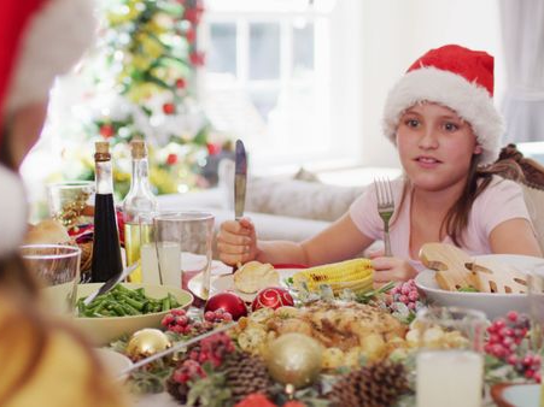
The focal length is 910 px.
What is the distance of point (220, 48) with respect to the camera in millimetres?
6190

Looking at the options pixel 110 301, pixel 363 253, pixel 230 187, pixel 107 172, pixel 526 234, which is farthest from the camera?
pixel 230 187

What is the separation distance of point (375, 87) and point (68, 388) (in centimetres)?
640

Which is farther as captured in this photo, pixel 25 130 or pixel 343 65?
pixel 343 65

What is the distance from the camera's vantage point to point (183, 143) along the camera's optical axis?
17.5 feet

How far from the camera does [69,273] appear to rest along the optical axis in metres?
1.28

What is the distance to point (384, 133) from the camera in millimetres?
2410

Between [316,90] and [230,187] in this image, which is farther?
[316,90]

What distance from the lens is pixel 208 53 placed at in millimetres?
6081

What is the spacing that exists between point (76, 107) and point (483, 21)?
3.21 meters

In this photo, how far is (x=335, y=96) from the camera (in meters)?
6.86

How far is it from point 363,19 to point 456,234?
469cm

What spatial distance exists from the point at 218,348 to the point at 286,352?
0.26 ft

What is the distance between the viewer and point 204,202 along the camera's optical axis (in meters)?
4.01

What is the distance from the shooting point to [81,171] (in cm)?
502

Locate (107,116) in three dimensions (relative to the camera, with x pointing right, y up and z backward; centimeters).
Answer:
(-91, 49, -505)

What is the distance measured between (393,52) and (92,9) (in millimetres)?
6350

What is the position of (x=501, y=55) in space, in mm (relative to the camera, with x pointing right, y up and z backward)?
(1665, 1075, -6702)

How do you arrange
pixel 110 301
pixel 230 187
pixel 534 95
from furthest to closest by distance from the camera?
pixel 534 95
pixel 230 187
pixel 110 301

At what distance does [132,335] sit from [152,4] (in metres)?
4.00

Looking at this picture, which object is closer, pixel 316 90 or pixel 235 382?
pixel 235 382

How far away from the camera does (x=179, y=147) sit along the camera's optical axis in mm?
5373

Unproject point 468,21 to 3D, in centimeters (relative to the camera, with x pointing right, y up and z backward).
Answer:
(145, 135, -679)
